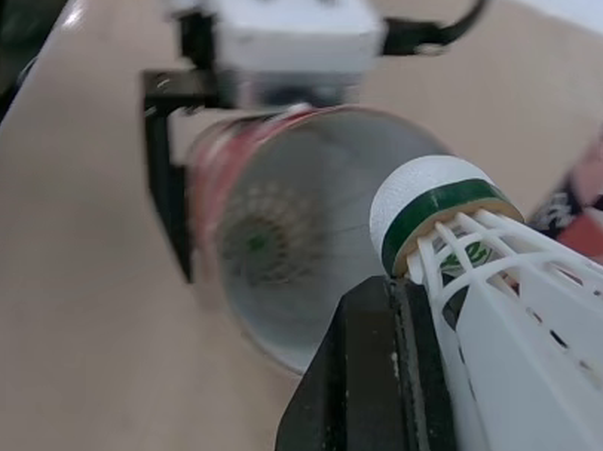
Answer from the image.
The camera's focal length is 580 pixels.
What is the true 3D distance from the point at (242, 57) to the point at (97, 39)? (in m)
0.234
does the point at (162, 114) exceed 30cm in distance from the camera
nope
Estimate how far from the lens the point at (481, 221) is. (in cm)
8.9
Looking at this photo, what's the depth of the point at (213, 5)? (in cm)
17.8
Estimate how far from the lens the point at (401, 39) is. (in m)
0.193
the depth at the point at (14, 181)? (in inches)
11.3
